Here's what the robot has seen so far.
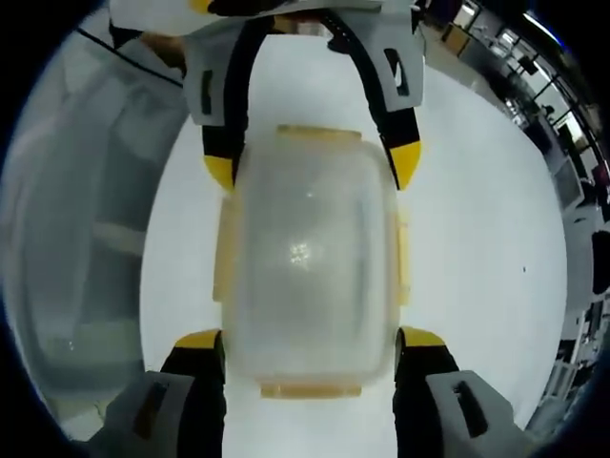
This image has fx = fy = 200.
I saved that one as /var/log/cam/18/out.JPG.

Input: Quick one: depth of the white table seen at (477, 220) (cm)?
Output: 20.9
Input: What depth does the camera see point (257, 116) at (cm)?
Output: 21.2
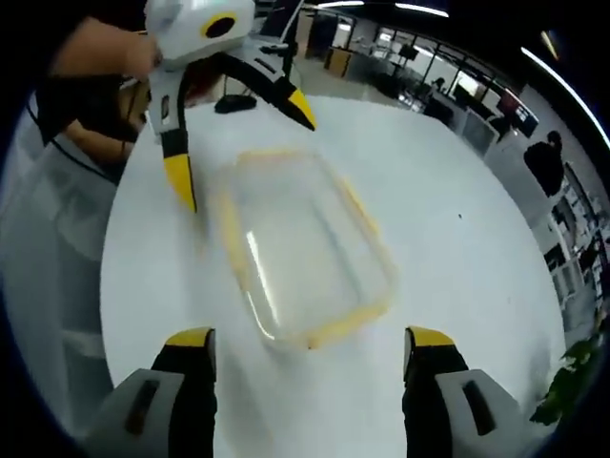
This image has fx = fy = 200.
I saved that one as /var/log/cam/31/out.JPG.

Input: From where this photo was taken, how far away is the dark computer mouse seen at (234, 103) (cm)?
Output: 36.4
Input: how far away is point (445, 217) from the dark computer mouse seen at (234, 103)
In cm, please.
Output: 49.6
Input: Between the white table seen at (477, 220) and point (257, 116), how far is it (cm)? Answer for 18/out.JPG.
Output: 32.4
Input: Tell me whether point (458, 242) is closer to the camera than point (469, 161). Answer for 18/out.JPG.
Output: Yes.
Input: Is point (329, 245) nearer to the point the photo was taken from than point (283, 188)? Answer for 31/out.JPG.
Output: Yes.
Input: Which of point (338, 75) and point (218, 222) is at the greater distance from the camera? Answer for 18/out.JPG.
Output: point (338, 75)
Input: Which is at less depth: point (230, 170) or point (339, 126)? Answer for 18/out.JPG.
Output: point (230, 170)
